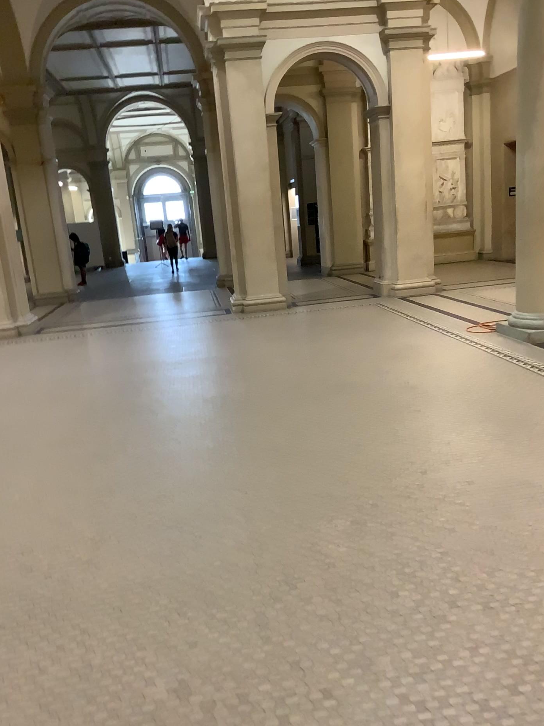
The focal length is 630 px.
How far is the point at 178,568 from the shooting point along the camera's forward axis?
9.42ft

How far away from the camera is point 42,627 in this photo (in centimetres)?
254

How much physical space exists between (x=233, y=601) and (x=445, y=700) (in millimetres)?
925

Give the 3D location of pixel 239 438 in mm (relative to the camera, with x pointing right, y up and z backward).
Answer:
(-229, -543, -4472)

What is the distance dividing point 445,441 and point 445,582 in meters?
1.61

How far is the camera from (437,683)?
208 cm

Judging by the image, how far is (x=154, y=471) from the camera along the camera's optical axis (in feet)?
13.2

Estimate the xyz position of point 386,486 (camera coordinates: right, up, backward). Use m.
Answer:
(0.65, -0.69, -3.54)

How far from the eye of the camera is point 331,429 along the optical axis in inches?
177

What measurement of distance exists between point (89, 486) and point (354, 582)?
6.26 feet

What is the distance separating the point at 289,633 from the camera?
7.78 ft

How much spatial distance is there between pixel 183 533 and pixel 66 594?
0.65m

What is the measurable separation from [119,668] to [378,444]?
2332mm

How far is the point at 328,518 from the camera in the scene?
10.6 ft

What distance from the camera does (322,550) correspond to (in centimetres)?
291

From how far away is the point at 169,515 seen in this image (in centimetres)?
340

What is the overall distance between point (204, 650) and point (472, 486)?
1.82 metres

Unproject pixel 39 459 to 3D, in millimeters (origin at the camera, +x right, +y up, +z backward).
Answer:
(-1612, -672, -4352)
